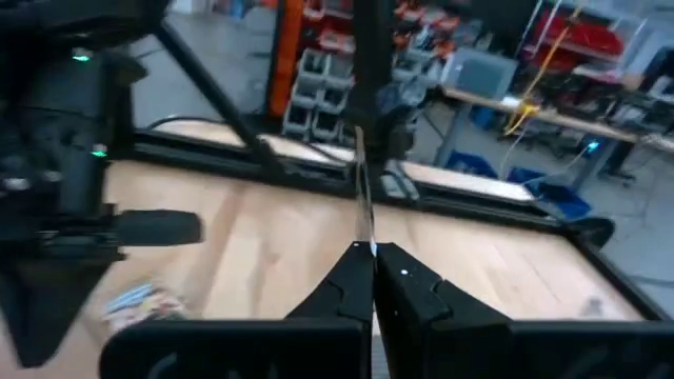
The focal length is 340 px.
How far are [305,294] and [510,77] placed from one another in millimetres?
1926

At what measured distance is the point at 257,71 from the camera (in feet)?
7.162

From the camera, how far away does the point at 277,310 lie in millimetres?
319

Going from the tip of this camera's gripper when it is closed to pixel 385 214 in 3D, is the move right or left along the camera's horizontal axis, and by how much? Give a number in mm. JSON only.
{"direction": "right", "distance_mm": 58}

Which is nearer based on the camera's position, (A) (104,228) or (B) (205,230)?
(A) (104,228)

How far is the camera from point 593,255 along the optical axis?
1.727ft

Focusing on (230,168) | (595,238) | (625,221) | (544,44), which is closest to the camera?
(230,168)

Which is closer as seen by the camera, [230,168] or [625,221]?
[230,168]

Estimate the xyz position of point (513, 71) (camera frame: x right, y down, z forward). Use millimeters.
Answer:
(937, -656, 1830)

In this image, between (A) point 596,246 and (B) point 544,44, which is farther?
(B) point 544,44

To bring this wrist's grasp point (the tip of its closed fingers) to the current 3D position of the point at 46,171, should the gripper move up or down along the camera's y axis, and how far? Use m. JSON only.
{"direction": "up", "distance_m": 0.030}

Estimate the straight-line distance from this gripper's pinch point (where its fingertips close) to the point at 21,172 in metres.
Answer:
0.192

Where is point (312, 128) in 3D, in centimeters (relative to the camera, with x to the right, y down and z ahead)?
(-15.2, -36.8, 197.0)

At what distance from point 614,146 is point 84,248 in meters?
2.955

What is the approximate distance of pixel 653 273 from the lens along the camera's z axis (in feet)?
6.412

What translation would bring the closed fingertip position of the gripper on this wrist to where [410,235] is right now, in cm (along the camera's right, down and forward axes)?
(8.8, 3.9, 36.4)

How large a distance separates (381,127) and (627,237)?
2.624 m

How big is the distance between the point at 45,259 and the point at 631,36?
16.217ft

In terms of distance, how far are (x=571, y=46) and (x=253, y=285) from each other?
4.450 meters

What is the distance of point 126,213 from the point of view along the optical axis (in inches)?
7.69

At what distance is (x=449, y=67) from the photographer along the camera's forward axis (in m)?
1.862

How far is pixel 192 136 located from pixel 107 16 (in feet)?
1.060

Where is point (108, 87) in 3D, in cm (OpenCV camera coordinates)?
(-14.4, -6.6, 21.3)

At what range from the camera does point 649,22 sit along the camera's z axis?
3.438 m

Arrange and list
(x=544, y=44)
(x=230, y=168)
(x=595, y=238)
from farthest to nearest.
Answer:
(x=544, y=44) → (x=595, y=238) → (x=230, y=168)

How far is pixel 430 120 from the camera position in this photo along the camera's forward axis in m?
3.132

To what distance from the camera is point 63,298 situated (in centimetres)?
20.1
